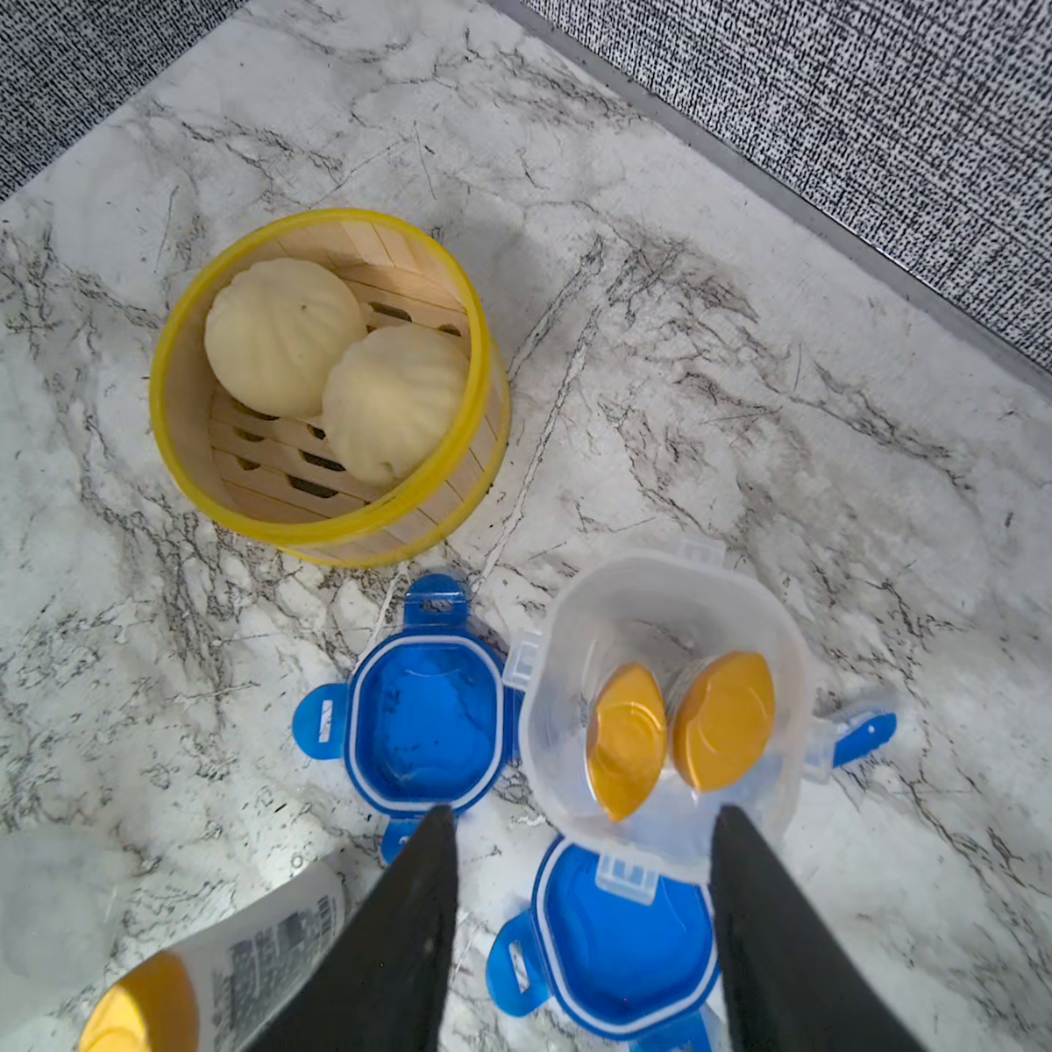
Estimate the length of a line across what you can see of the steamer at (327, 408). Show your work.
Real size ≈ 16.1 cm
Edges: (274, 545), (401, 220)
Apparent size = √((401 − 274)² + (545 − 220)²) = 349 px
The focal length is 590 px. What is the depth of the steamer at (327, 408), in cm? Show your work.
Depth = focal length × real size / apparent size = 590 × 16.1 / 349 = 27.2 cm
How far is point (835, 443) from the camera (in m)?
0.327
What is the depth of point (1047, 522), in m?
0.308
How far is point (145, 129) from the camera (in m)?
0.410
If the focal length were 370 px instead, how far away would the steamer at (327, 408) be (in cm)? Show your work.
Depth = focal length × real size / apparent size = 370 × 16.1 / 349 = 17.1 cm
